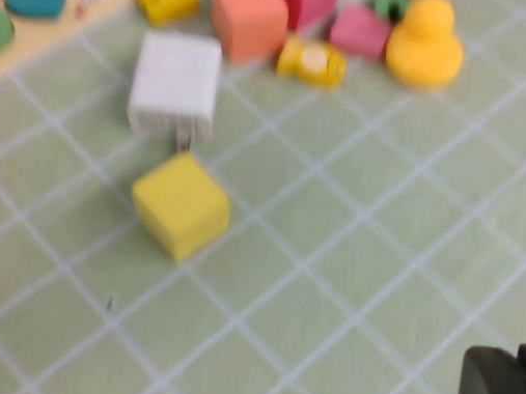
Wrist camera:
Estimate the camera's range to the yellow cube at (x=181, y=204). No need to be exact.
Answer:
It's roughly 33 centimetres from the lens.
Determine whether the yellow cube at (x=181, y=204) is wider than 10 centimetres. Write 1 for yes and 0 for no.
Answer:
0
